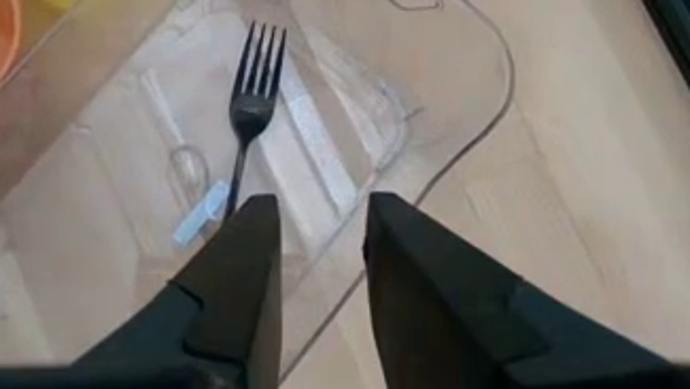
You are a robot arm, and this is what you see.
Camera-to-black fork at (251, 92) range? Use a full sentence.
The black fork at (251, 92) is at a depth of 0.37 meters.
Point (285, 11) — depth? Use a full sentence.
The camera is separated from point (285, 11) by 0.38 meters.
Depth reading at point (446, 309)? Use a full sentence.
From the look of it, point (446, 309) is 0.08 meters from the camera.
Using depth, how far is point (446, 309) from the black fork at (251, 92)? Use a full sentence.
The black fork at (251, 92) lies at a distance from point (446, 309) of about 0.31 meters.
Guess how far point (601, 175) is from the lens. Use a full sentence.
Point (601, 175) appears at a camera distance of 0.41 meters.
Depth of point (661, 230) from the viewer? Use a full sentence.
The distance from the camera to point (661, 230) is 0.41 meters.
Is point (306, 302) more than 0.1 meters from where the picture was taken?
Yes.
